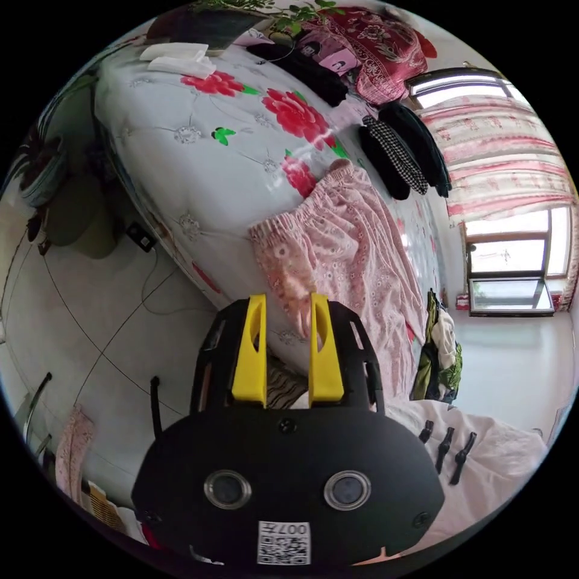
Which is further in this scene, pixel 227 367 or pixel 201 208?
pixel 201 208

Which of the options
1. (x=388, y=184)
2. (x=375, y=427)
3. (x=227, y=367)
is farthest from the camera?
(x=388, y=184)

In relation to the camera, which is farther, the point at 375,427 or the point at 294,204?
the point at 294,204

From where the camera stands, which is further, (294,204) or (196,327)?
(196,327)

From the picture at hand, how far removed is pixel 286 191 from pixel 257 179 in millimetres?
51

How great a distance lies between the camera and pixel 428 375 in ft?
2.679

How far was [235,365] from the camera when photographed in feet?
0.235

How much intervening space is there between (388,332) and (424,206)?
76.31 inches

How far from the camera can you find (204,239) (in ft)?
0.612

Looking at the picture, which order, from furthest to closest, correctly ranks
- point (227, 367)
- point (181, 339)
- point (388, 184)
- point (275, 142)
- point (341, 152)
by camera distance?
point (181, 339) > point (388, 184) > point (341, 152) > point (275, 142) > point (227, 367)

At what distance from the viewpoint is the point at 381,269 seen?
40.0cm

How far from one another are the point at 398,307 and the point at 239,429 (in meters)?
0.590

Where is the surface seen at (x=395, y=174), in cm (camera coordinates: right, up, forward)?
(39.9, 45.7, 47.8)

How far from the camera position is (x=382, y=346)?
41.2cm

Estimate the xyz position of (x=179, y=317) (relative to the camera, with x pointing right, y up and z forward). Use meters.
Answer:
(-0.611, -0.129, 0.807)

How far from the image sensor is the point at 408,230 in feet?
2.347

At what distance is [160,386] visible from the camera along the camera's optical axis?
0.686m

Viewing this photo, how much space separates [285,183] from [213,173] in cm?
11.2

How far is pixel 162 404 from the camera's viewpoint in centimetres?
65.7

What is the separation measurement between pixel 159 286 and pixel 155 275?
68mm

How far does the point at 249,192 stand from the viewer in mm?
194

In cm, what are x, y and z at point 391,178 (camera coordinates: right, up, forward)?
(39.8, 45.3, 50.9)

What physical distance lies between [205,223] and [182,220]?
36 millimetres
